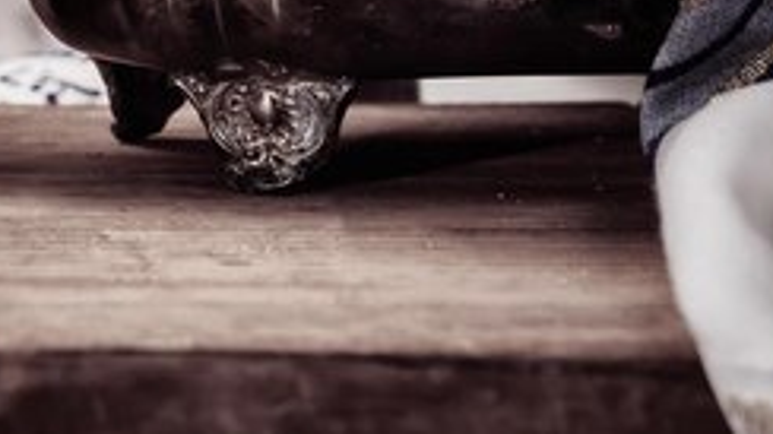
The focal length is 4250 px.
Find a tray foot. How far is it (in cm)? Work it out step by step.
Location: (270, 121)
Opposite edges: (175, 83), (337, 134)
Size in the image = sqrt((337 - 175)^2 + (134 - 83)^2) = 170 px
Real size ≈ 3.1 cm
Depth = focal length * real size / size in the image = 4250 * 3.1 / 170 = 77.5 cm
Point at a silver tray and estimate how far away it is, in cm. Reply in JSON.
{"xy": [293, 11], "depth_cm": 76.5}
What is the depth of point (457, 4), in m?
0.762
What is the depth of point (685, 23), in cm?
74.8
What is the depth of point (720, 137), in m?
0.714
